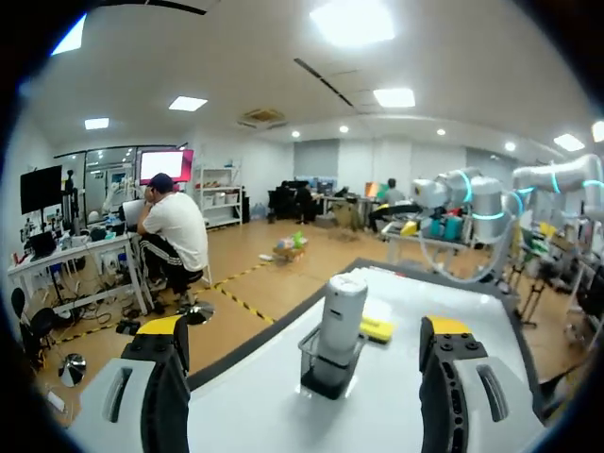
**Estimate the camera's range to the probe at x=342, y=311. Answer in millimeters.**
~204 mm

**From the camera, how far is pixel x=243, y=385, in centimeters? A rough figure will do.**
~25 cm

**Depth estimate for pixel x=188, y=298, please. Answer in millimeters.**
~1466 mm

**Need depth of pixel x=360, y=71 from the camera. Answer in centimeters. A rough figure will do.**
~186 cm

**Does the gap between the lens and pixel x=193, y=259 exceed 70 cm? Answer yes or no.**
yes

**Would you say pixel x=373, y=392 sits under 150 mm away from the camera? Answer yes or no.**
no

